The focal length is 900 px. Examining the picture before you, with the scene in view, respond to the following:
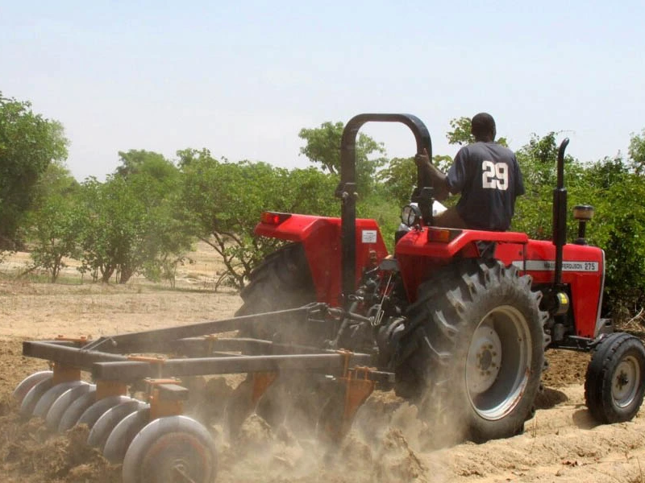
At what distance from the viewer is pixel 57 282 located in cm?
1734

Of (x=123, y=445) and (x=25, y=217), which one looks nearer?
(x=123, y=445)

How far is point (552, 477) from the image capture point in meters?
4.90

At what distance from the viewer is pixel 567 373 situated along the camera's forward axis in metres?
8.47

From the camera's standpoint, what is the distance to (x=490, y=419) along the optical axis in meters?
5.56

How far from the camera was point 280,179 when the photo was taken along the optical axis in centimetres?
1648

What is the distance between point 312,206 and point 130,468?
494 inches

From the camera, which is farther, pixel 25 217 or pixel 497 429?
pixel 25 217

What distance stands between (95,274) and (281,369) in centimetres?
1392

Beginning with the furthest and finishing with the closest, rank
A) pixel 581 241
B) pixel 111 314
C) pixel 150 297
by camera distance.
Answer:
pixel 150 297 → pixel 111 314 → pixel 581 241

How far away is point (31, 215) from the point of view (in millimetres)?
23198

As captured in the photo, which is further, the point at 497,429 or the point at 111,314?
the point at 111,314

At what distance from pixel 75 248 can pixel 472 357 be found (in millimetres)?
13703

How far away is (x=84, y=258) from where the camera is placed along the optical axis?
1782 cm

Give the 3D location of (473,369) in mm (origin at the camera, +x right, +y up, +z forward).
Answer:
(956, -808, 5661)

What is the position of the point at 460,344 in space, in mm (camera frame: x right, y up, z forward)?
(808, -606, 5237)

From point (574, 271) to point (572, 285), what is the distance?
11cm

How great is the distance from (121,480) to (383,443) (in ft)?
4.95

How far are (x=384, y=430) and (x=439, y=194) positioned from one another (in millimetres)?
1692

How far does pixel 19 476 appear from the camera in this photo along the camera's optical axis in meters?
4.24

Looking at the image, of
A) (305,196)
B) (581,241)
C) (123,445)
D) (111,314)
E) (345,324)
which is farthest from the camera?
(305,196)

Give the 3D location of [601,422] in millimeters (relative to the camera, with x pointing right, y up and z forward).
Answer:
(1982, -1284, 6344)

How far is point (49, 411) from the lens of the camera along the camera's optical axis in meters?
4.67
